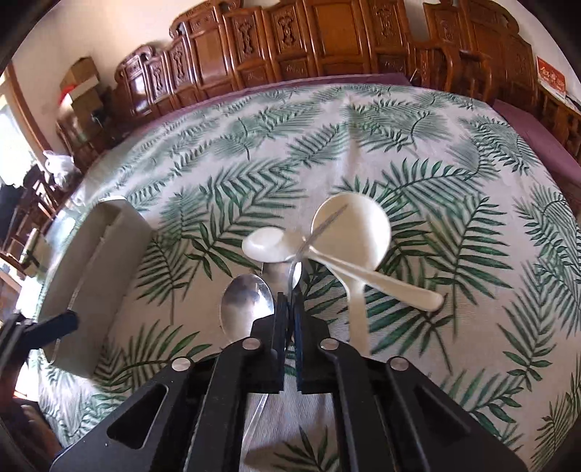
how far away is the spot at column 309, row 307 from the camera in this shot
Options: 5.6 inches | 1.5 inches | 2.9 inches | 0.7 inches
Answer: 5.6 inches
Is the spot at column 147, row 113 or the spot at column 228, row 116 the nearer one?
Options: the spot at column 228, row 116 | the spot at column 147, row 113
Answer: the spot at column 228, row 116
How far is the spot at column 275, row 245 from where the picture was taken?
Options: 6.1 inches | 1.5 inches | 3.0 inches | 12.1 inches
Answer: 6.1 inches
Based on this photo, what's the distance between the spot at column 147, row 113 and the spot at column 232, row 371?
Options: 191.4 inches | 117.7 inches | 72.3 inches
Answer: 72.3 inches
please estimate depth for the spot at column 380, row 214
Options: 5.7 inches | 2.9 inches
Answer: 5.7 inches
The spot at column 390, row 186 is how far from the camera?
Options: 20.3 inches | 12.3 inches | 4.5 inches | 7.4 inches
Answer: 7.4 inches
Tell me the distance from the viewpoint to the spot at column 232, row 371.
Options: 1.5 inches | 2.5 inches
Answer: 2.5 inches
